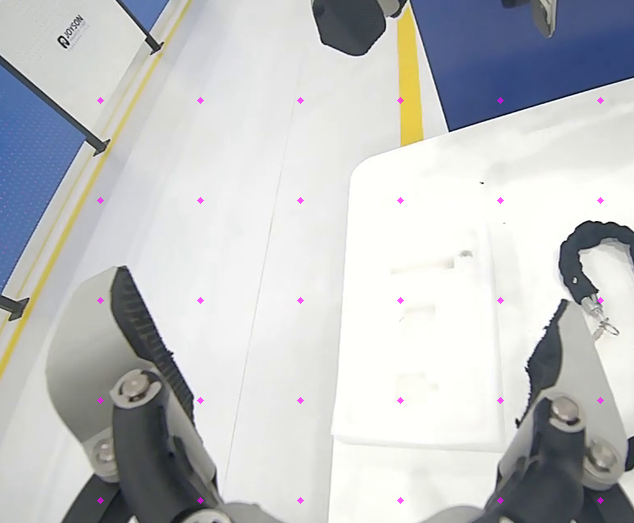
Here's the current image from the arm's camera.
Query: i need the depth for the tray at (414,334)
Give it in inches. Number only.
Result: 19.7
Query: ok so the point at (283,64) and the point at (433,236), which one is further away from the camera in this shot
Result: point at (283,64)
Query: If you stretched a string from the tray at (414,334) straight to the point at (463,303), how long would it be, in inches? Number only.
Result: 2.9
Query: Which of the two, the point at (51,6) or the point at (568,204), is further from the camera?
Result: point at (51,6)
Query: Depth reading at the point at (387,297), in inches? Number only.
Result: 21.7
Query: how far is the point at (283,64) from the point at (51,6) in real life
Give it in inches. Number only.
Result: 82.4
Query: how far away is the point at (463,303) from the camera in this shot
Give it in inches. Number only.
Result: 19.2
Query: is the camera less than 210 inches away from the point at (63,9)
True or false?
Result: True.
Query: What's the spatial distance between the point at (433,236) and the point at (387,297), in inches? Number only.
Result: 4.5
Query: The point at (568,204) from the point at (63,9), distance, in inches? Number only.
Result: 162.1
